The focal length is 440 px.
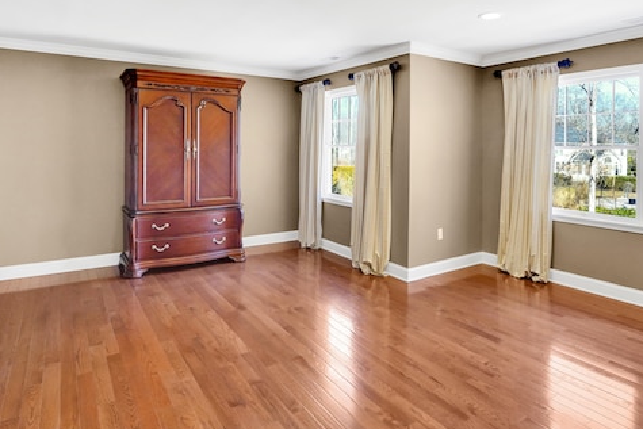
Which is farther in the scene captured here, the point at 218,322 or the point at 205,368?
the point at 218,322

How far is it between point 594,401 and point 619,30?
10.1 feet

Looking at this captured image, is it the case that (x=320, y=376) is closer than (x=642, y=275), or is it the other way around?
(x=320, y=376)

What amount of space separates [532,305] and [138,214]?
3.83 metres

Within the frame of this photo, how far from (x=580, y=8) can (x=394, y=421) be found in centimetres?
311

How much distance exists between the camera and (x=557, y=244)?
4.30m

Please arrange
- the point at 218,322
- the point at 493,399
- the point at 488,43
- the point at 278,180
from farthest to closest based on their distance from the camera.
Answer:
1. the point at 278,180
2. the point at 488,43
3. the point at 218,322
4. the point at 493,399

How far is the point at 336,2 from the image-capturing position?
3.05 meters

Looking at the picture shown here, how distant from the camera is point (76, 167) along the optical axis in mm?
4636

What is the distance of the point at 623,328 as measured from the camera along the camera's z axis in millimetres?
3289

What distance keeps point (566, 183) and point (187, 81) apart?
403cm

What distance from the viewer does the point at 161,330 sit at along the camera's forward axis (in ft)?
10.5

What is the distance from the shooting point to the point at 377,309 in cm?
367

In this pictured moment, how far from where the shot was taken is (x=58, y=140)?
452 cm

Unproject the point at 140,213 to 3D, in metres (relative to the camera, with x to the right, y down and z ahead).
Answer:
(-1.85, -0.02, 4.47)

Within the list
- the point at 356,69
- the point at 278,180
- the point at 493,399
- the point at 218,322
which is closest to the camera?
the point at 493,399

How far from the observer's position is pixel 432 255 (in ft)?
15.1

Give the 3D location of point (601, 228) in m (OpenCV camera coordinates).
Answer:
(2.55, 0.12, 3.96)

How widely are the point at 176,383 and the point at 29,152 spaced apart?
3251 mm

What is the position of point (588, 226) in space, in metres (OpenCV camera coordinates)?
(2.49, 0.11, 4.06)

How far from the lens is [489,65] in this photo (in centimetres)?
475

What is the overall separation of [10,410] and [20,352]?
749 mm

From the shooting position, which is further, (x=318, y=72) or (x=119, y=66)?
(x=318, y=72)
